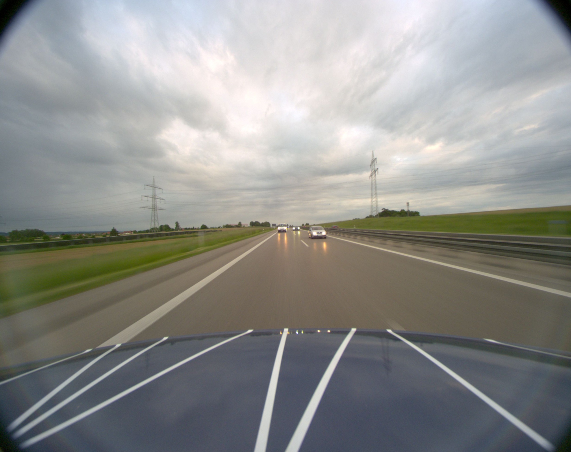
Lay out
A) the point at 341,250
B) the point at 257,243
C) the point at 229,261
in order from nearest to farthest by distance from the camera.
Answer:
1. the point at 229,261
2. the point at 341,250
3. the point at 257,243

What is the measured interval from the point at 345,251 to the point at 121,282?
10.3m

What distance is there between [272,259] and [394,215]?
68979mm

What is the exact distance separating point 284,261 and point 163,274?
4889 mm

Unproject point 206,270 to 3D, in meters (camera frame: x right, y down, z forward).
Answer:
(-3.26, 1.69, 8.12)

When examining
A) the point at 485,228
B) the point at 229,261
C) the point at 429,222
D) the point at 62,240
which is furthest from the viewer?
the point at 62,240

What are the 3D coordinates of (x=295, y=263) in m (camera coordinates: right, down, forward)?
(0.40, 1.55, 8.83)

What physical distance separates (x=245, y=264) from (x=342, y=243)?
33.6 feet

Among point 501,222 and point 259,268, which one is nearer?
point 259,268

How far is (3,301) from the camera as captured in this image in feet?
16.9

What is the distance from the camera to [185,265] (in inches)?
360

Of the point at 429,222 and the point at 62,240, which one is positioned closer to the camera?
the point at 429,222

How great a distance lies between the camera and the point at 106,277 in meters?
8.18

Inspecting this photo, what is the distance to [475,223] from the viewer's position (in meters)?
31.0

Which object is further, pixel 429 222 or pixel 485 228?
pixel 429 222

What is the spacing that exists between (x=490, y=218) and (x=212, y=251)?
41065 mm

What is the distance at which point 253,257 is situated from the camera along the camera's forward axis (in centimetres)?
1094

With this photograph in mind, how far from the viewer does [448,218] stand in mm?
41121

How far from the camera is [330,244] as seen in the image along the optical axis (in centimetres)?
1612

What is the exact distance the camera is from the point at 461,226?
99.0ft

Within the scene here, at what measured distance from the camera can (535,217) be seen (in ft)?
85.8

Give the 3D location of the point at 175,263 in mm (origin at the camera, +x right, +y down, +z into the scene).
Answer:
(-5368, 1707, 9713)

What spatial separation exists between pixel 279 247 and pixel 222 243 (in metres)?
7.46
